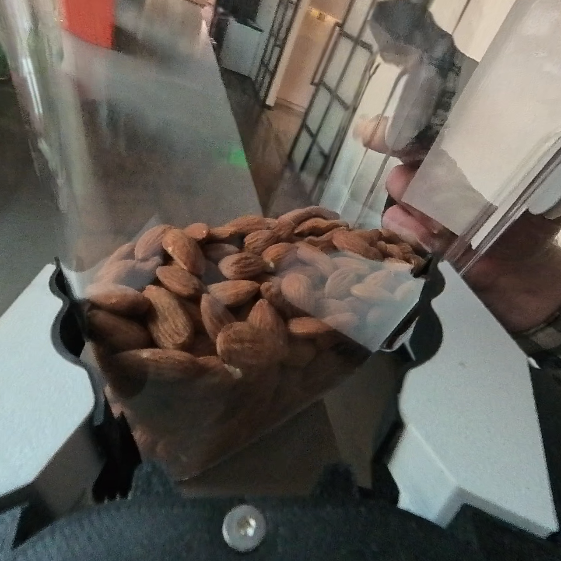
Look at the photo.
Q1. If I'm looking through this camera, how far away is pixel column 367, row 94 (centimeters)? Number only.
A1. 18.1

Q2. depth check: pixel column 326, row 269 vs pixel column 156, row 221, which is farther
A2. pixel column 326, row 269

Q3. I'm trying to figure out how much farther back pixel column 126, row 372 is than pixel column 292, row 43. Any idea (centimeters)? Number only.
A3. 3.8

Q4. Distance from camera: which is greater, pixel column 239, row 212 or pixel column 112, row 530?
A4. pixel column 239, row 212

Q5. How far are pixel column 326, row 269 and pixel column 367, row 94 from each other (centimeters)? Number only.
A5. 10.5

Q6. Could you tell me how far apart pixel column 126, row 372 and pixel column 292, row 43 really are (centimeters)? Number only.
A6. 9.4

